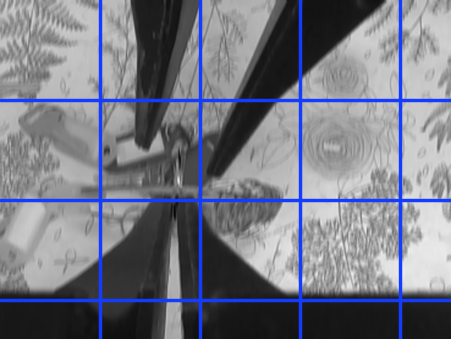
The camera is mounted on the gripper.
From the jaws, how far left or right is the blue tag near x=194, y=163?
right by 1.1 centimetres
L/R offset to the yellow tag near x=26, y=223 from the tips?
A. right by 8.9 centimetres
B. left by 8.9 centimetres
B
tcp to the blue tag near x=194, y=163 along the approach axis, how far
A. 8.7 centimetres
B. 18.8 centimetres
A
